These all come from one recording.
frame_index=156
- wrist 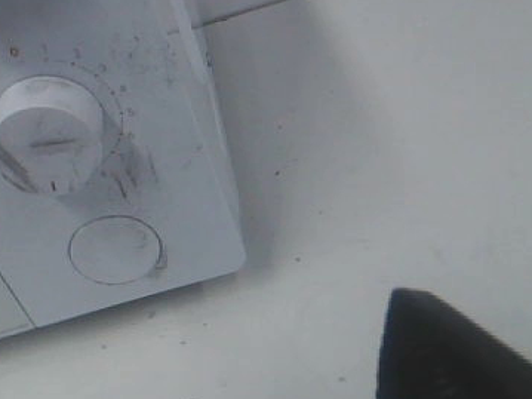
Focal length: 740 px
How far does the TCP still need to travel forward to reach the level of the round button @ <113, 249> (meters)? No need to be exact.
0.15 m.
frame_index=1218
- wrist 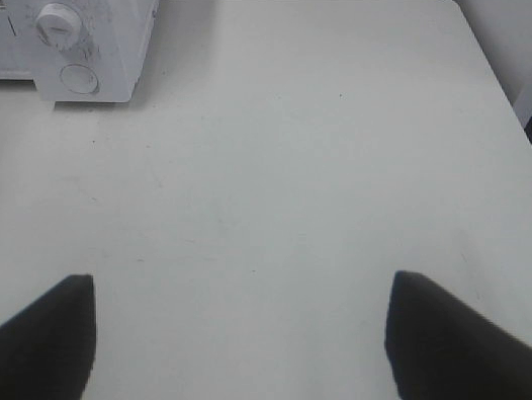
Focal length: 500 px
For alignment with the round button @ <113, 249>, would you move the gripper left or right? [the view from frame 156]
Left.
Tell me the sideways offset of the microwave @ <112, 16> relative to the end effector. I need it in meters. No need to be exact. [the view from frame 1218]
Left 0.11 m.
